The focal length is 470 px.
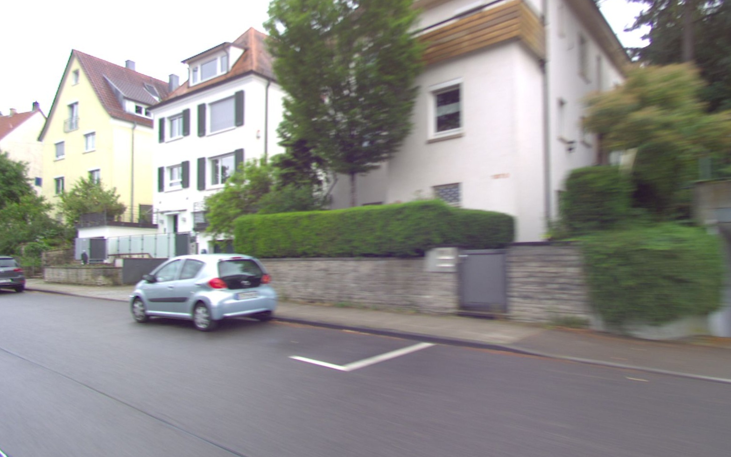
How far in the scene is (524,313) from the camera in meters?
8.32

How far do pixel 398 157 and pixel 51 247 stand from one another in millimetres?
25626

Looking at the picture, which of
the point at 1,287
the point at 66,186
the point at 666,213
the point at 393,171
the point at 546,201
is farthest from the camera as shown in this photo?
the point at 66,186

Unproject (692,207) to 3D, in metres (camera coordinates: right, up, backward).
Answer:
(6.70, 0.43, -9.24)

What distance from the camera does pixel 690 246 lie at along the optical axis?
6.87m

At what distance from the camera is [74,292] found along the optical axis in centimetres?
1889

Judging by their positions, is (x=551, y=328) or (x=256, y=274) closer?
(x=551, y=328)

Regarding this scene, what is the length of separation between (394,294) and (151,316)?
5.13 m

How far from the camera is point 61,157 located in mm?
39042

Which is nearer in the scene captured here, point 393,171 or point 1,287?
point 393,171

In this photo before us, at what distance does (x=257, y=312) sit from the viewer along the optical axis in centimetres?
947

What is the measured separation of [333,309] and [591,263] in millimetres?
5947

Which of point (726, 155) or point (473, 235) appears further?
point (473, 235)

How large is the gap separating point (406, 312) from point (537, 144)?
21.4ft

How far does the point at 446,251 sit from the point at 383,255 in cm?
167

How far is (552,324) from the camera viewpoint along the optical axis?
788cm

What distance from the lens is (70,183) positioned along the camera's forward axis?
3792cm

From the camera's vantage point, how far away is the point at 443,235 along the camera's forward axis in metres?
9.85

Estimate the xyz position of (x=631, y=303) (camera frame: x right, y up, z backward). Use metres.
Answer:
(4.14, -1.13, -7.01)

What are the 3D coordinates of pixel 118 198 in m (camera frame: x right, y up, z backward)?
(-16.25, 1.92, -31.78)

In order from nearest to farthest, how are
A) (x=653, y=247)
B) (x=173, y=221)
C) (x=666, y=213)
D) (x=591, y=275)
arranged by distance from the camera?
(x=653, y=247)
(x=591, y=275)
(x=666, y=213)
(x=173, y=221)

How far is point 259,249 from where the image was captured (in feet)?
44.9

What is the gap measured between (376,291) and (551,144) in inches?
293
